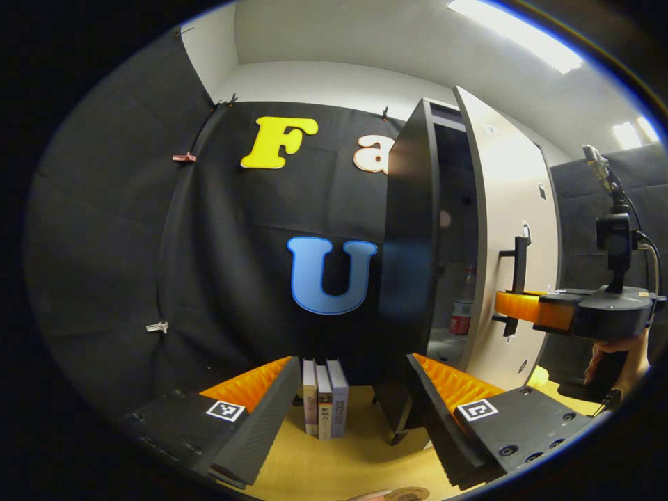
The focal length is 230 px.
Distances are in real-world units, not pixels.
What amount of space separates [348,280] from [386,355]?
329mm

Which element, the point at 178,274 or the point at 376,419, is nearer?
the point at 376,419

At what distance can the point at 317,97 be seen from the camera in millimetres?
919

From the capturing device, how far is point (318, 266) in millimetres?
755

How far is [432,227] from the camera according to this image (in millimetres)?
338

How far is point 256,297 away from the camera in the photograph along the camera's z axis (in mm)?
734

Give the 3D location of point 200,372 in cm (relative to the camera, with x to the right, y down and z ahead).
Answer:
(-56.5, 56.3, 66.5)

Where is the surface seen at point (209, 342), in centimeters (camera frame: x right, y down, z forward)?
(-48.9, 39.6, 69.2)

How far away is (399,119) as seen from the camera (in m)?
0.966

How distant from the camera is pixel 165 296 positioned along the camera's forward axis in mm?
652

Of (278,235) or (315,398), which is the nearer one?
(315,398)

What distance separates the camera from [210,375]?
675mm

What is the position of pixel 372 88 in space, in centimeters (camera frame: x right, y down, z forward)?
(20.8, -113.0, 99.8)

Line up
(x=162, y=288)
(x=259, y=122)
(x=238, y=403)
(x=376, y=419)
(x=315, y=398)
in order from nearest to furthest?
(x=238, y=403) → (x=315, y=398) → (x=376, y=419) → (x=162, y=288) → (x=259, y=122)

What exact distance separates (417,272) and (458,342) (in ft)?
0.923

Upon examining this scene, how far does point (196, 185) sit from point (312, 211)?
49.5cm

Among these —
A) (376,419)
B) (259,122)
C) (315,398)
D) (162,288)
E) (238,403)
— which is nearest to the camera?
(238,403)

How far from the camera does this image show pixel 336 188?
81.8cm

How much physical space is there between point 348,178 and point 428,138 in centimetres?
50.3

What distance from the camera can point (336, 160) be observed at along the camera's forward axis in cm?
84.1

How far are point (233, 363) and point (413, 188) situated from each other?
909mm

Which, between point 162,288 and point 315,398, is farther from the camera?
point 162,288

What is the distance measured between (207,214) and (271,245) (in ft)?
0.964
